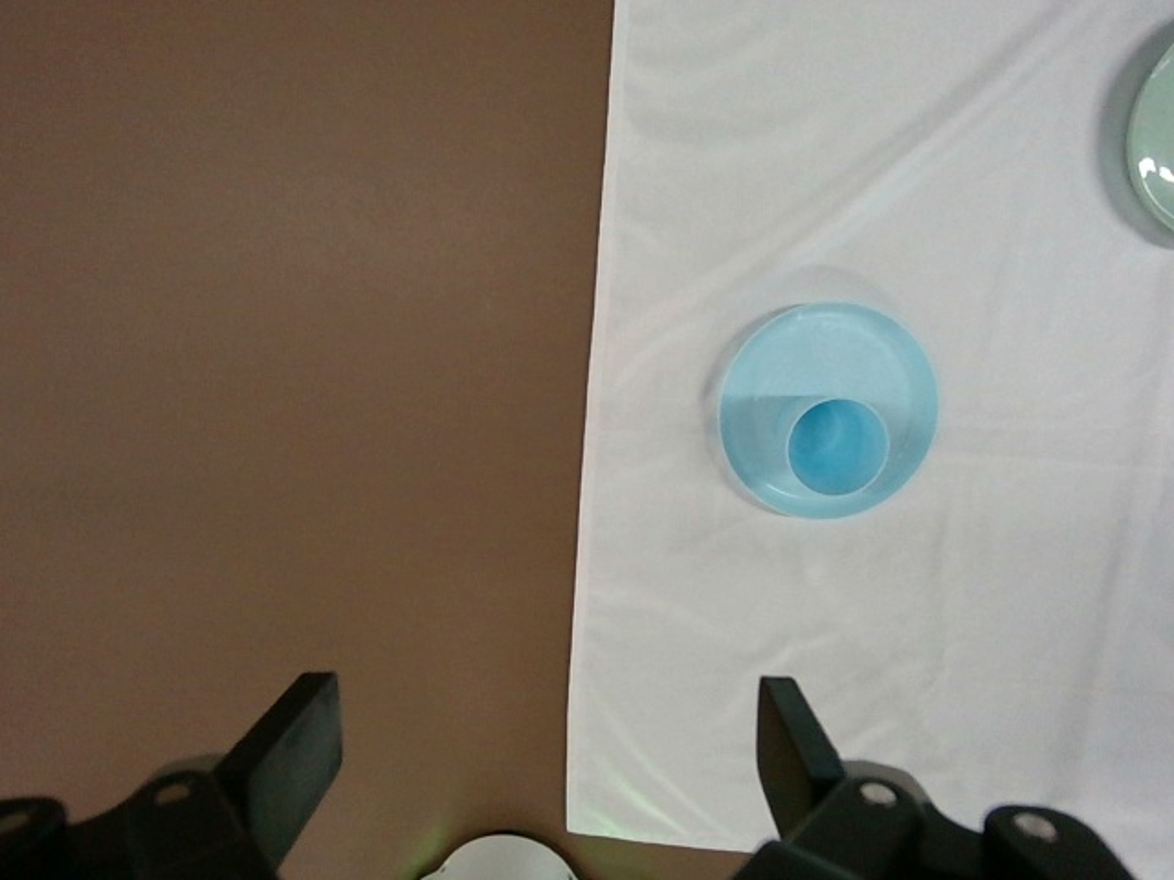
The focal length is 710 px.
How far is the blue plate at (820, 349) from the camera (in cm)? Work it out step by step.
Actual size: about 18.6 cm
Edge pixels: (719, 410), (936, 410)
Size in the image = 936 - 719 = 217 px
Depth = focal length * actual size / size in the image = 710 * 18.6 / 217 = 60.9 cm
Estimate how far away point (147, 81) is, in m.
0.57
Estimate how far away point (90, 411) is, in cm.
62.7
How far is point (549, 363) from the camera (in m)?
0.61
